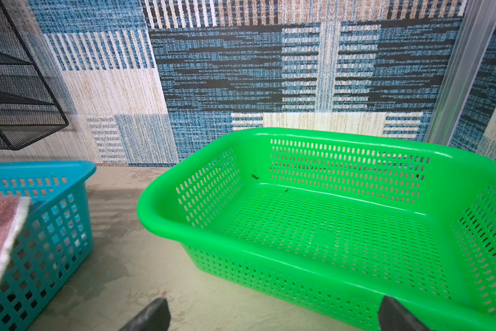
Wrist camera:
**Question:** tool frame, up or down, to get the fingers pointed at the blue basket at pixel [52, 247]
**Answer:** down

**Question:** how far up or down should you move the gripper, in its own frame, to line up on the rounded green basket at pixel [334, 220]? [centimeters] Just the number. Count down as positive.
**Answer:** +9.7

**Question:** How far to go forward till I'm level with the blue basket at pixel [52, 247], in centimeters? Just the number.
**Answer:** 11.7

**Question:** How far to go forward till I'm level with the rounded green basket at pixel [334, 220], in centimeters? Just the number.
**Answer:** 20.6

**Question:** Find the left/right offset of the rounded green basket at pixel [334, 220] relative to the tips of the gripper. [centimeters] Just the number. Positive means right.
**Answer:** +9.3

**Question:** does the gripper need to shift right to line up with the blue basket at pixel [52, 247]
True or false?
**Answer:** False.

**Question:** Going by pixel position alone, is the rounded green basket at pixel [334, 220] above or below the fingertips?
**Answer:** Above.

